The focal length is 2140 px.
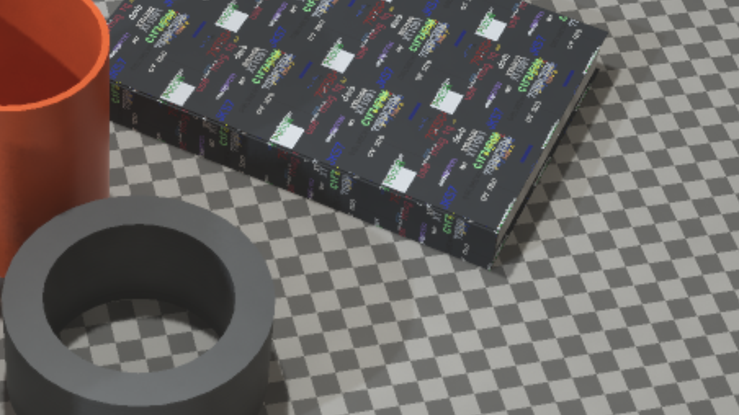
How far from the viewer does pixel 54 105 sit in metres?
0.837

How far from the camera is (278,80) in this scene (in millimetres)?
963

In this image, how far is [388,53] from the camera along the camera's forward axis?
0.982 meters

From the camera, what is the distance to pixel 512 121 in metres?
0.959

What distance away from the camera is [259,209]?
3.099 feet

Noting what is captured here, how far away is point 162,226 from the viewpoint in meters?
0.869

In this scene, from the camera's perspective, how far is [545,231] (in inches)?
37.46
